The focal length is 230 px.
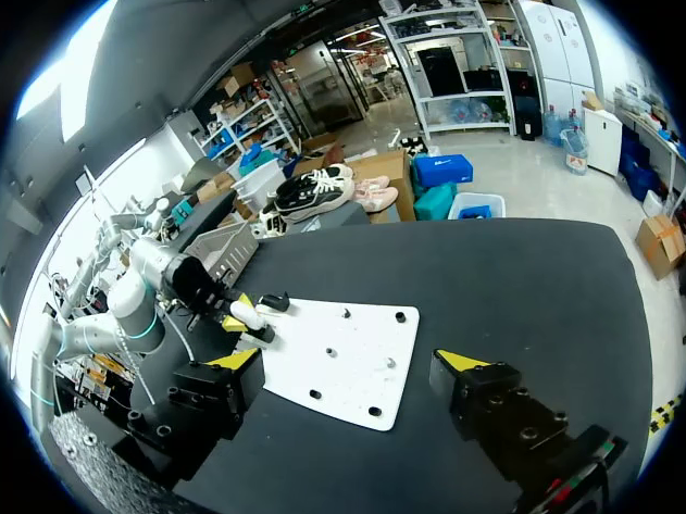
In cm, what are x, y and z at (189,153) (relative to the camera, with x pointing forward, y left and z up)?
(377.4, 330.0, 227.0)

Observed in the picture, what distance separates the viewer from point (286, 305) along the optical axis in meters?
0.36

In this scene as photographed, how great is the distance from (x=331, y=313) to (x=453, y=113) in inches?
120.89

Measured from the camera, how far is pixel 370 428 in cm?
20.1

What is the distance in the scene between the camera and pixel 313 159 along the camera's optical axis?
2.67 metres

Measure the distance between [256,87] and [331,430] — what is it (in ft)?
12.78

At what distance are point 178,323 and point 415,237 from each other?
672 millimetres

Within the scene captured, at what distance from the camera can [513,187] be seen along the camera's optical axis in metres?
1.40

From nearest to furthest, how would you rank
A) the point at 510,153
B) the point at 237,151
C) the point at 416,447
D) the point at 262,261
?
the point at 416,447, the point at 262,261, the point at 510,153, the point at 237,151

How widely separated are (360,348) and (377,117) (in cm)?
509.7

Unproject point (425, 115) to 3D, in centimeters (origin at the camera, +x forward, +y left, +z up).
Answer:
(248.1, -107.3, 189.1)

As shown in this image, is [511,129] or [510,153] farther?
[511,129]

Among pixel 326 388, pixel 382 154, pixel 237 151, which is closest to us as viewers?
pixel 326 388

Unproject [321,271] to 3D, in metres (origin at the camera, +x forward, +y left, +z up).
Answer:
(0.421, 0.040, -0.026)

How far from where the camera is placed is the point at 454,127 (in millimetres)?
2300

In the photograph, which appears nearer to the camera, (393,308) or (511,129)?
(393,308)

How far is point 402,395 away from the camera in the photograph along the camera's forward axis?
0.22 meters

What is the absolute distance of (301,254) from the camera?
0.49m

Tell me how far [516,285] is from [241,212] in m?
2.15

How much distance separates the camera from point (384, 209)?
2.974 ft

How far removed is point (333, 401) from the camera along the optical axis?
0.23 m

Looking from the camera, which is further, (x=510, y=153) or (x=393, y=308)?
(x=510, y=153)

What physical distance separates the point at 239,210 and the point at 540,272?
2.13m
